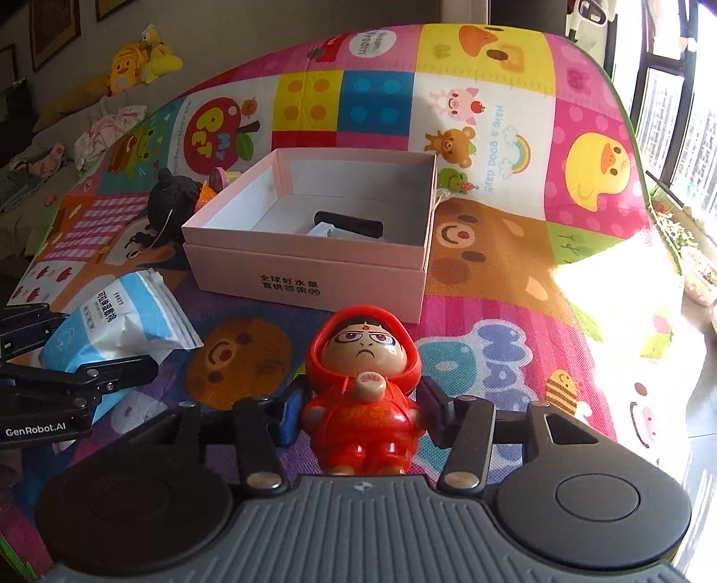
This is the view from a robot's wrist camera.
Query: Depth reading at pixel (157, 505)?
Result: 1.7 inches.
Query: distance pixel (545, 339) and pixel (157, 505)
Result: Close to 10.5 inches.
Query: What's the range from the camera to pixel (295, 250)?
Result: About 9.1 inches.
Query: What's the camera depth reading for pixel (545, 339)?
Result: 9.4 inches.
